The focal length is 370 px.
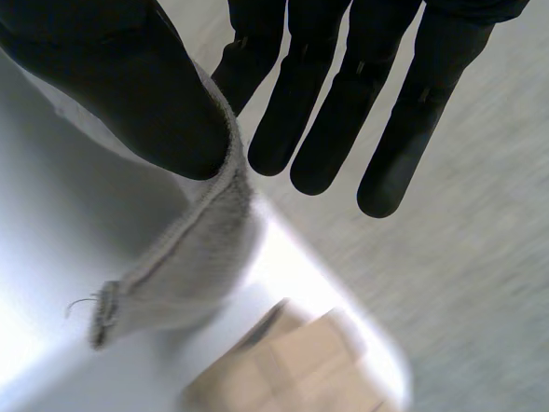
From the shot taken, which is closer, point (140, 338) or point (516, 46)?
point (140, 338)

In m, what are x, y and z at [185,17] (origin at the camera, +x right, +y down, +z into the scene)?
(-0.158, -0.333, 0.640)

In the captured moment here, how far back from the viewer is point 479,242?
55.0 centimetres

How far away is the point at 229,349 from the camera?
0.346 meters

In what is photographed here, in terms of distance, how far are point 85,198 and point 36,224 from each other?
0.047 meters

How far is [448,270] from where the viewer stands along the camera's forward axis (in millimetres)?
573

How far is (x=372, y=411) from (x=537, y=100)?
1.450ft

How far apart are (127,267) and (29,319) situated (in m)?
0.082

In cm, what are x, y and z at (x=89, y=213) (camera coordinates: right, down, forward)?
(-15.4, 0.7, 29.9)

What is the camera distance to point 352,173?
59.1 cm

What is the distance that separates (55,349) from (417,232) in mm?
503

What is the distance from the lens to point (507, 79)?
1.621 ft

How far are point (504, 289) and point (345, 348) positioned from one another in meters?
0.330

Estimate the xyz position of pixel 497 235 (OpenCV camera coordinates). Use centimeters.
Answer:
(32.5, 4.3, 54.0)

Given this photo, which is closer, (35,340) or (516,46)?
(35,340)

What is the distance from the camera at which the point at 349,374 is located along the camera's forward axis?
354 mm

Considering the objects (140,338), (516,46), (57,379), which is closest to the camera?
(57,379)

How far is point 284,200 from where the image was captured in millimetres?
639

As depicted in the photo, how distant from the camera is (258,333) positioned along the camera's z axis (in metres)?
0.376

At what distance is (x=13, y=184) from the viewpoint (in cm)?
26.7

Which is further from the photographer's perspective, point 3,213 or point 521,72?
point 521,72

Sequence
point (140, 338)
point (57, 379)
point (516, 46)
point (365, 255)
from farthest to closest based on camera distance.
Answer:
point (365, 255), point (516, 46), point (140, 338), point (57, 379)

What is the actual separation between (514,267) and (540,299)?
58 mm
